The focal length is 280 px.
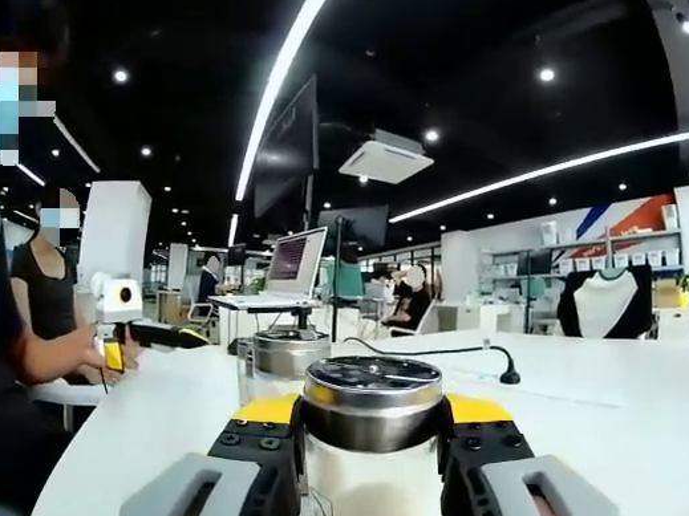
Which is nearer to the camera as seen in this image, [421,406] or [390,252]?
[421,406]

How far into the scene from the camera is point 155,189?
472.0 cm

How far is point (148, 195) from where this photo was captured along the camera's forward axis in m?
4.437

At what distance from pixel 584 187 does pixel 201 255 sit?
816.3 cm

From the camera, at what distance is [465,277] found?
542.4cm

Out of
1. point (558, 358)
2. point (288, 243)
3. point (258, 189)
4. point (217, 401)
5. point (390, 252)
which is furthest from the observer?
point (390, 252)

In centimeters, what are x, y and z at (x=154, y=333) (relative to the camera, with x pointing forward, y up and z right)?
(33.1, -10.5, -28.1)

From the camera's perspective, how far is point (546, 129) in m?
2.567

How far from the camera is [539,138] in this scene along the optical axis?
9.154ft

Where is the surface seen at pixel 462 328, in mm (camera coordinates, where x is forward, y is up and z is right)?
(3181, -870, 1455)

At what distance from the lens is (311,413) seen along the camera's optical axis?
86mm

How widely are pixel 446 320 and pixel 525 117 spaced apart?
2936mm

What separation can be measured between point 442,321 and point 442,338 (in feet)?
10.471

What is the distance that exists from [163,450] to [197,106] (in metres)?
3.628

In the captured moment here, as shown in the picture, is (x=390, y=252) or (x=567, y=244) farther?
(x=390, y=252)

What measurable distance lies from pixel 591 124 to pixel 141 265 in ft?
24.473

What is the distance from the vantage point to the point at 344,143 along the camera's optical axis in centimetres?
338.1

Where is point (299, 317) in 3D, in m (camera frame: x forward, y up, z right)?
(0.994, -0.214, -0.166)

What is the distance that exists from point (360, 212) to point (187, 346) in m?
1.937

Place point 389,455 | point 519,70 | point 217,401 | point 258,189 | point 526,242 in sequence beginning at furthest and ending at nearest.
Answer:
point 526,242 > point 519,70 > point 258,189 > point 217,401 > point 389,455

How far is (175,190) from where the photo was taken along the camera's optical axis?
16.057ft

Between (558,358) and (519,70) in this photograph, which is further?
(519,70)

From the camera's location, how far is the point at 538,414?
23.7 cm
